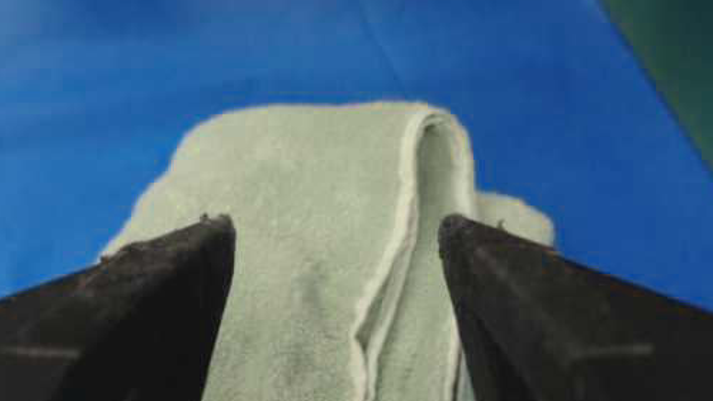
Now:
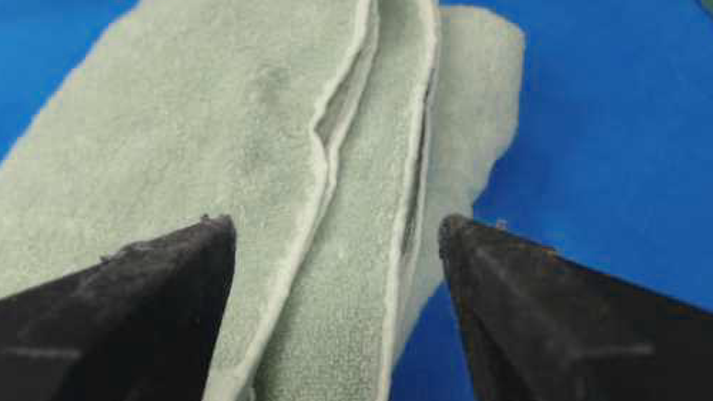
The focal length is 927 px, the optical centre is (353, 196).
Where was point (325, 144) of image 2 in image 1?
[365, 350]
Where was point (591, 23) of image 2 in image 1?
[608, 190]
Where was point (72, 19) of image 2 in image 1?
[100, 148]
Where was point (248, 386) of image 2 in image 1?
out of view
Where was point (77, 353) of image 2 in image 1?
on the gripper
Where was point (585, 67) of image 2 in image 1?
[602, 241]
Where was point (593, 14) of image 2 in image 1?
[611, 180]
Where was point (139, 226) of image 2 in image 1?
out of view
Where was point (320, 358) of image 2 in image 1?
out of view
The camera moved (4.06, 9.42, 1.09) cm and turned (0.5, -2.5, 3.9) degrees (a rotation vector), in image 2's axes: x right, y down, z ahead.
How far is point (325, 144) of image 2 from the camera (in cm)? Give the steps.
Same point in image 1: (365, 350)
Lens distortion: small
With the camera's turn undone = (365, 350) rotated by (-0.5, 2.5, -3.9) degrees = (416, 356)
Shift in y = 356 - 144 = 212 px
Pixels from centre = 356 - 196 = 160 px
Depth = (focal length * move down - pixels from centre * move ahead) / shift = (927 * 9.42 - 160 * 1.09) / 212 = (8732.34 - 174.4) / 212 = 8557.94 / 212 = 40.4 cm
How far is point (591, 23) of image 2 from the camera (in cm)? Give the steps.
Same point in image 1: (608, 190)
Lens distortion: small
With the camera's turn undone = (608, 190) rotated by (-0.5, 2.5, -3.9) degrees = (651, 179)
Shift in y = 179 - 23 = 156 px
Pixels from centre = 179 - 196 = -17 px
Depth = (focal length * move down - pixels from centre * move ahead) / shift = (927 * 9.42 - (-17) * 1.09) / 156 = (8732.34 - (-18.53)) / 156 = 8750.87 / 156 = 56.1 cm
